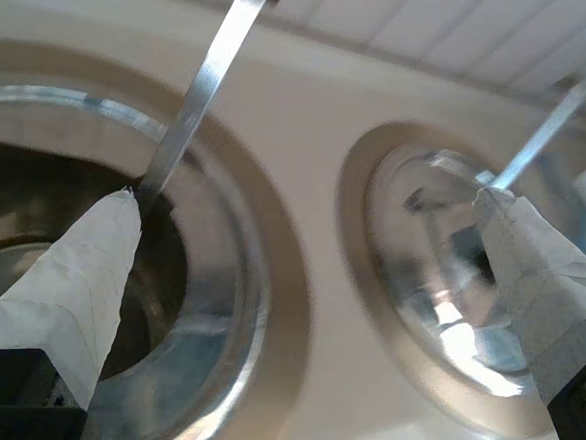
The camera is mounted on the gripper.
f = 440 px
Given the spot at (437,27) and the spot at (379,356), return the one closer to the camera.
Answer:
The spot at (379,356).
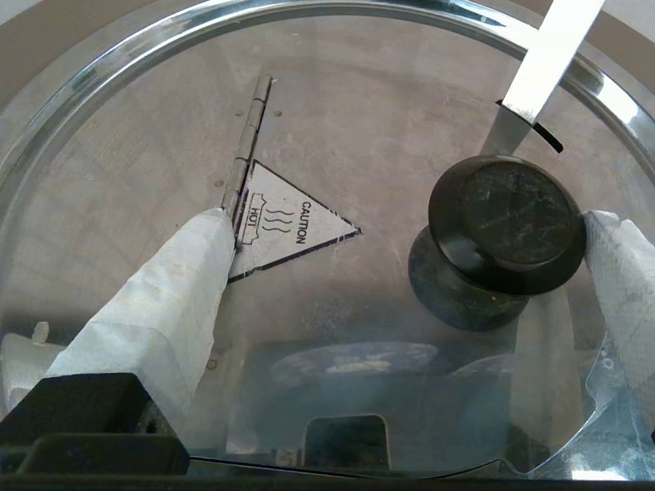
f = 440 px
Given the spot at (16,339) and the spot at (540,348), return the one closer to the camera.
Answer:
The spot at (540,348).
